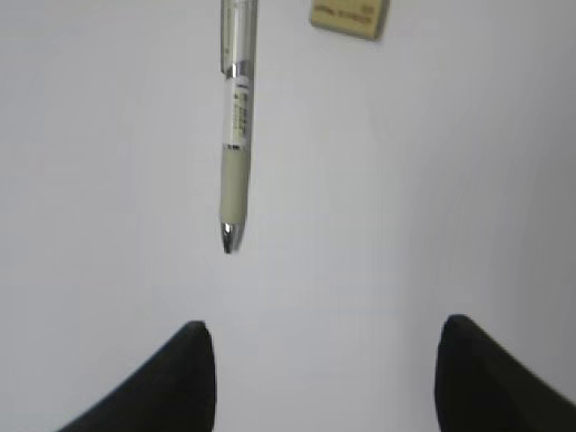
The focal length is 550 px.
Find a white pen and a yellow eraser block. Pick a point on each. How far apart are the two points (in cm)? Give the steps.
White pen: at (236, 80), depth ≈ 26.4 cm
Yellow eraser block: at (355, 17), depth ≈ 24.5 cm
Difference in the image plane ≈ 6.1 cm
Depth difference = 26.4 − 24.5 = 1.9 cm
Total distance = √(difference in the image plane² + depth difference²) = √(6.1² + 1.9²) = 6.4 cm
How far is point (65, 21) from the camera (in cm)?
27.2
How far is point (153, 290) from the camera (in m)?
0.288
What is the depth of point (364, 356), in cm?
27.9
